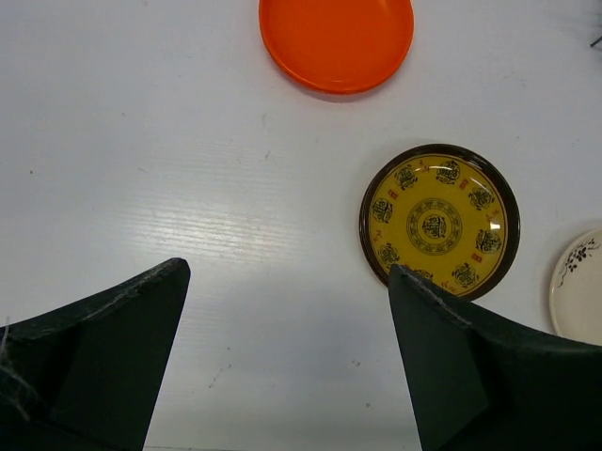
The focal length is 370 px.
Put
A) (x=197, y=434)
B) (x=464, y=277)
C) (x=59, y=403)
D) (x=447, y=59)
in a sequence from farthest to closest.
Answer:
(x=447, y=59) > (x=464, y=277) > (x=197, y=434) > (x=59, y=403)

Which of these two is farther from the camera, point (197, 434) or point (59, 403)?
point (197, 434)

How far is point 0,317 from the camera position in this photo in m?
0.317

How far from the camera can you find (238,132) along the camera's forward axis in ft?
1.150

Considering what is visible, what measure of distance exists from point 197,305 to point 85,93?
22.4cm

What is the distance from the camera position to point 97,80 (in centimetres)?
34.4

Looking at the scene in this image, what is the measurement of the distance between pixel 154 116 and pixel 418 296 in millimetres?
317

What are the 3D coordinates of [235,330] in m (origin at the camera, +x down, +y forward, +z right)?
(0.091, 0.333, -0.059)

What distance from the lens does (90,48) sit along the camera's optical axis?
13.62 inches

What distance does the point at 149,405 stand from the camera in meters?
0.116

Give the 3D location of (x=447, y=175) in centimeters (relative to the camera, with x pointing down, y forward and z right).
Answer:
(-5.2, 35.8, 14.2)

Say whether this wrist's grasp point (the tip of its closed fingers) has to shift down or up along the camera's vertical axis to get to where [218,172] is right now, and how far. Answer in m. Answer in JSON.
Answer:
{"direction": "up", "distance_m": 0.070}

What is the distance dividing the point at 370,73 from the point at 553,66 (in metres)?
0.203

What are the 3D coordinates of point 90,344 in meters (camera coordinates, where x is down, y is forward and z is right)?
(0.026, 0.084, -0.048)

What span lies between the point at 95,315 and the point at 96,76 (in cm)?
33.6

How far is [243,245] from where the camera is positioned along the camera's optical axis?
1.118 feet

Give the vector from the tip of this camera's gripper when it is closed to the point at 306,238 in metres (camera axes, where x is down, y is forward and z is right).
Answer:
(-0.008, 0.197, 0.011)

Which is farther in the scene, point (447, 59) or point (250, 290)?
point (447, 59)

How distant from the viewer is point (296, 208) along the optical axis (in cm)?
34.9

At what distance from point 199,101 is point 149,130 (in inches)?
2.16

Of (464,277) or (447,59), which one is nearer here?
(464,277)

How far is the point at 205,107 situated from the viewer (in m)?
0.350

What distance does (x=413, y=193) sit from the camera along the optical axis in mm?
356

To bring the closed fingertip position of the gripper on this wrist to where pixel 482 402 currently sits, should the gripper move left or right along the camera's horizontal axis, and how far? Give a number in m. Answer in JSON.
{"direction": "right", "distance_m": 0.042}

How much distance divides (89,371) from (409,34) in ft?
1.277

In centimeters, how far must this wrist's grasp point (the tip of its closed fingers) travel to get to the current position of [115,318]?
6.9

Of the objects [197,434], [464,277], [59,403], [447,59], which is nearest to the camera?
[59,403]
